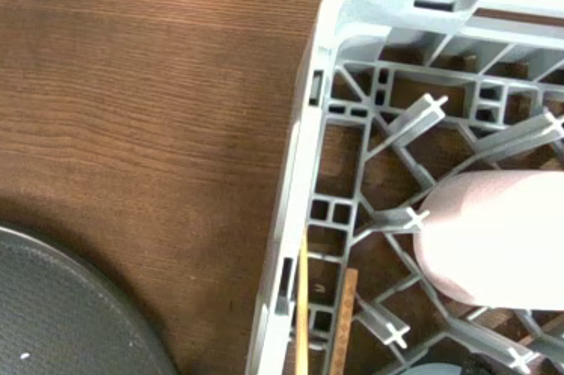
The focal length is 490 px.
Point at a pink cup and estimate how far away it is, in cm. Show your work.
Pixel: (525, 241)
Opposite edges: (520, 170), (520, 309)
Size in the image = 309 - 170 = 139 px
True size ≈ 6.3 cm
Depth = focal length · true size / size in the image = 490 · 6.3 / 139 = 22.2 cm
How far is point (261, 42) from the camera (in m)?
0.34
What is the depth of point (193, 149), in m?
0.34
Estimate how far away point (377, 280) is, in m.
0.31
